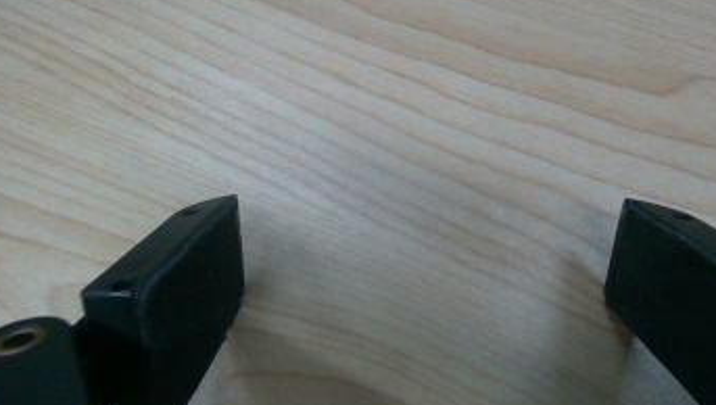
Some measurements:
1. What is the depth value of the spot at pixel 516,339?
3.8 in
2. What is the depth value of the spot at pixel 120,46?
5.6 in
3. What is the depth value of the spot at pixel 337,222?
4.4 in
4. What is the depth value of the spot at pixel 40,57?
5.5 in
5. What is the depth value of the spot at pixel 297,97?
5.1 in
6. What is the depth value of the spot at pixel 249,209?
4.5 in
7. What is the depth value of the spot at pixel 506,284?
4.0 in
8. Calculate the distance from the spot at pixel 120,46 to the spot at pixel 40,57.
0.9 in
